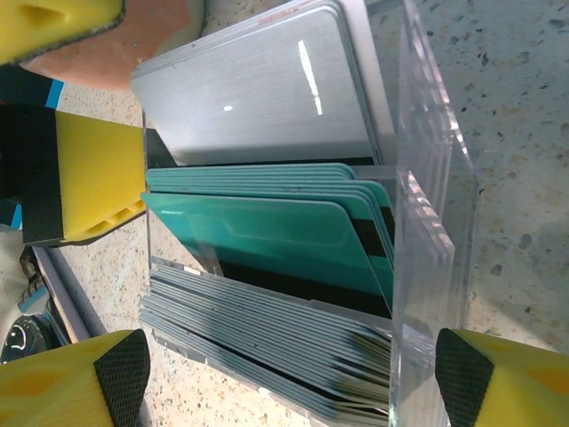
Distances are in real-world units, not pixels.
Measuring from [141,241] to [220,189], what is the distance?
0.529 ft

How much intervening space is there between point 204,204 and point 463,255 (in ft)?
0.279

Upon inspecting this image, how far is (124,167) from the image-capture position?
0.486 ft

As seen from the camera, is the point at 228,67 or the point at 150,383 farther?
the point at 150,383

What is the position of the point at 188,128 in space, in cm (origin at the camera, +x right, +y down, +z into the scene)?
(-3.2, -3.0, 11.7)

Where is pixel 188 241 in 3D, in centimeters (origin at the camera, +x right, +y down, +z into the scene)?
(-3.6, 0.9, 12.9)

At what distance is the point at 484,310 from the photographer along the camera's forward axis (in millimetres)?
109

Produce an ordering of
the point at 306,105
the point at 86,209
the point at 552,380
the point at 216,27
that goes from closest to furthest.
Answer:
the point at 552,380
the point at 306,105
the point at 86,209
the point at 216,27

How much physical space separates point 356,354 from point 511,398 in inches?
1.25

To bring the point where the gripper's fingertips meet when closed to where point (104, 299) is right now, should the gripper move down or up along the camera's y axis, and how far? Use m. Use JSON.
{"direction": "down", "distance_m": 0.029}

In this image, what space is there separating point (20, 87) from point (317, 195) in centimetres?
49.0

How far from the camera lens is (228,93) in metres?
0.098

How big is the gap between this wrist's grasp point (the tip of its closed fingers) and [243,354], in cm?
1.8

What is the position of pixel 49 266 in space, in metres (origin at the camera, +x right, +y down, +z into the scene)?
(-0.220, 0.046, 0.321)

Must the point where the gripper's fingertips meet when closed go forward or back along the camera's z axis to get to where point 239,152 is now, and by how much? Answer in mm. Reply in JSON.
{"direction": "forward", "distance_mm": 18}

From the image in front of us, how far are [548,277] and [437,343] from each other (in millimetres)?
40

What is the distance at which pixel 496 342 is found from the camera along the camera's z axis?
0.079 m

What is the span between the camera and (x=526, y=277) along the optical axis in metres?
0.103

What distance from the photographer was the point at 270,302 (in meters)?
0.100

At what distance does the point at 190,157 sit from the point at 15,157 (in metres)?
0.079

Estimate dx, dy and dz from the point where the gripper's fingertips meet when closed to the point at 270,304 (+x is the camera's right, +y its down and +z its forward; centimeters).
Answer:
(-0.6, -1.0, 0.6)

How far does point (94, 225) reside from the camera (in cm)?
15.3

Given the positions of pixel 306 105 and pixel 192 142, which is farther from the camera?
pixel 192 142

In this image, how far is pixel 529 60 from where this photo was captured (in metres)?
0.108

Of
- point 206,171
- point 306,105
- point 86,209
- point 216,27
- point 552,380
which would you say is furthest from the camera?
point 216,27

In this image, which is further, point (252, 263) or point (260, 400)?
point (260, 400)

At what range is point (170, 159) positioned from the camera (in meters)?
0.146
